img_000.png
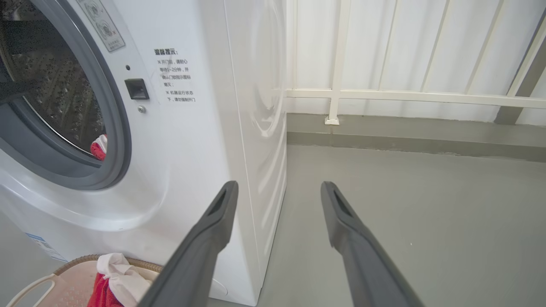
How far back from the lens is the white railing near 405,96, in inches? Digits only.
38.0
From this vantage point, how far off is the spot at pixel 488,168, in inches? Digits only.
32.6
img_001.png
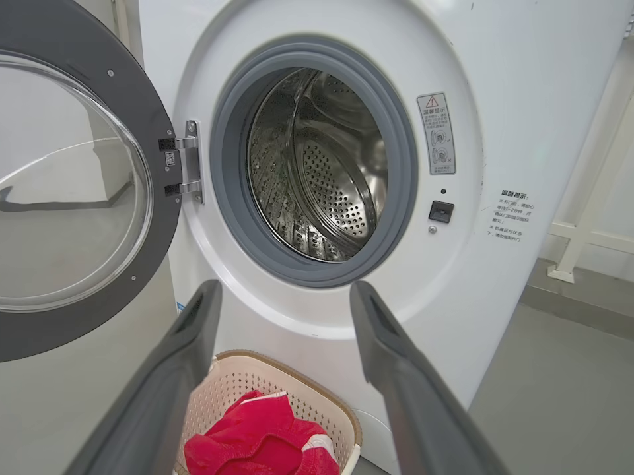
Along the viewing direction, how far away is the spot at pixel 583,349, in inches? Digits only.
35.5
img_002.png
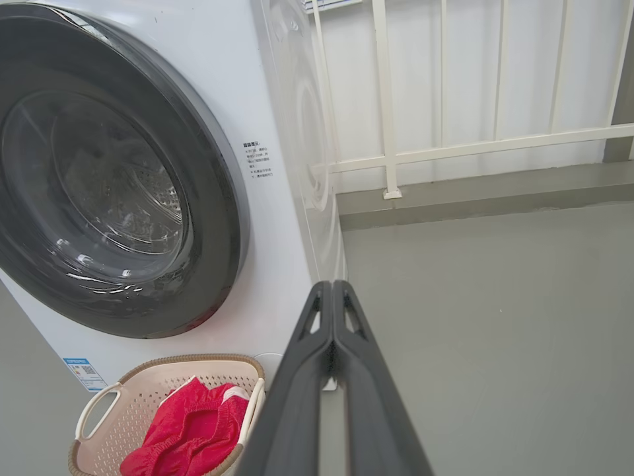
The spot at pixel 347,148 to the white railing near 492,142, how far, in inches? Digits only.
21.4
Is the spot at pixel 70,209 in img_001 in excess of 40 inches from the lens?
nope
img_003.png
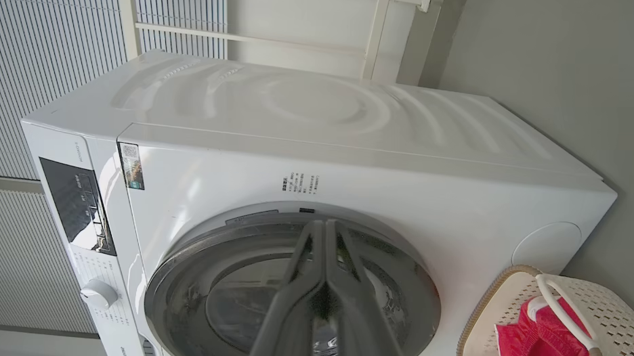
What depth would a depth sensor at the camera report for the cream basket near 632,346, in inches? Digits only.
13.8
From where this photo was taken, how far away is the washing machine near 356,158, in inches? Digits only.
16.9
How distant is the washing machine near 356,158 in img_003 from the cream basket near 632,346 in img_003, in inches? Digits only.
15.1
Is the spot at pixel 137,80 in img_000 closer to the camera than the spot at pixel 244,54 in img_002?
yep
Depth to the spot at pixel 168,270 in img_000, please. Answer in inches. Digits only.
2.4
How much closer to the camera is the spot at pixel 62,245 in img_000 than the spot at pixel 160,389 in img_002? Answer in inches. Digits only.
5.8
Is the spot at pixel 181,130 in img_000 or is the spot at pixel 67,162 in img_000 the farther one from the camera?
spot at pixel 67,162 in img_000
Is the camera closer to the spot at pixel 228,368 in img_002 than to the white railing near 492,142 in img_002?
yep
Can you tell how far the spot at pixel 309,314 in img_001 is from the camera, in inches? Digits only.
19.7
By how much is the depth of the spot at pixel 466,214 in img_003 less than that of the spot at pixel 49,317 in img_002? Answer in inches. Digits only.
5.9
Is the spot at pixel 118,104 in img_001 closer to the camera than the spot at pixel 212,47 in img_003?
yep
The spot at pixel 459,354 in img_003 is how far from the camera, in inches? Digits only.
22.8
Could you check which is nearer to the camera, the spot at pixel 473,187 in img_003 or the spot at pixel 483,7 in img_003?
spot at pixel 473,187 in img_003
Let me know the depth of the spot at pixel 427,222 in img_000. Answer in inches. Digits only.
24.2
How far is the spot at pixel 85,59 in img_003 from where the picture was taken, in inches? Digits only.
51.9
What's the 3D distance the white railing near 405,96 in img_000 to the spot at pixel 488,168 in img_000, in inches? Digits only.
17.9
